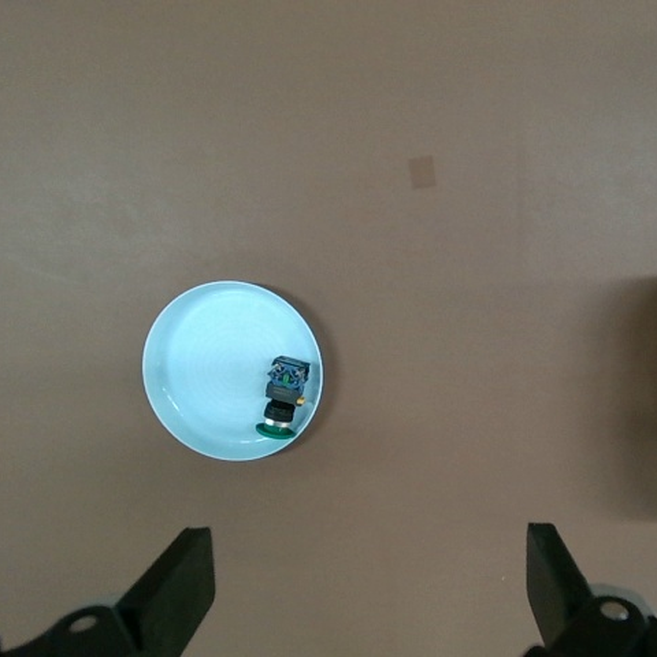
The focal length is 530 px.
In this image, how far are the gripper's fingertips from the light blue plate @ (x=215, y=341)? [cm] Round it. 43 centimetres
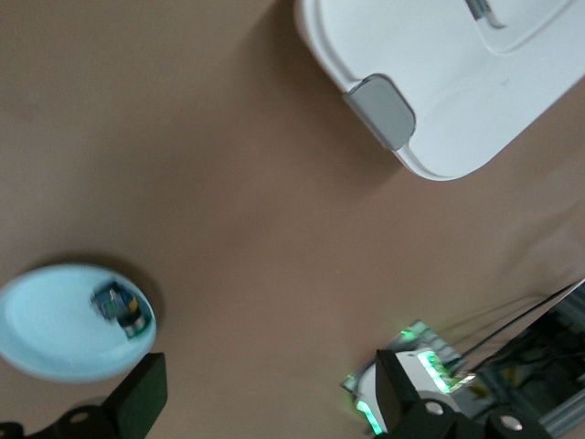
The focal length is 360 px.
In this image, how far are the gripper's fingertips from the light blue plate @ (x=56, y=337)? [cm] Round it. 45 centimetres
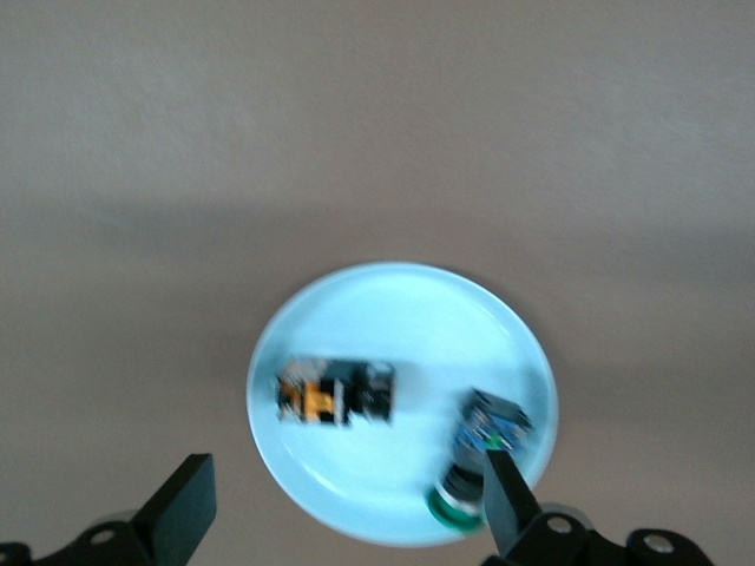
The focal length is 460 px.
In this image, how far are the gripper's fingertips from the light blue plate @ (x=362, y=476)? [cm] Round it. 15 centimetres
